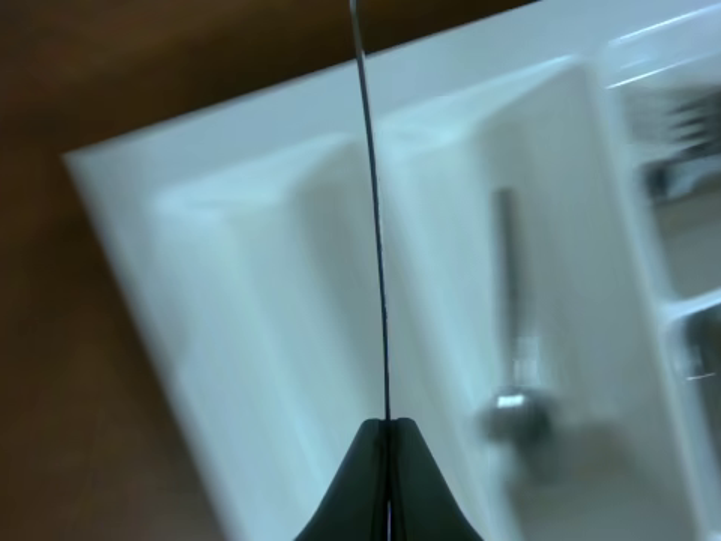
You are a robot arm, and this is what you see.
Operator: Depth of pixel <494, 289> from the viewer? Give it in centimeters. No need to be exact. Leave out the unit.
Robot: 22
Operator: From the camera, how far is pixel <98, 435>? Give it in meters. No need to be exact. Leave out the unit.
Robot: 0.23
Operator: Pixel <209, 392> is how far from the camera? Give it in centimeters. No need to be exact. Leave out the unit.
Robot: 18
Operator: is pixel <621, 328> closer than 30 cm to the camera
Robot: Yes
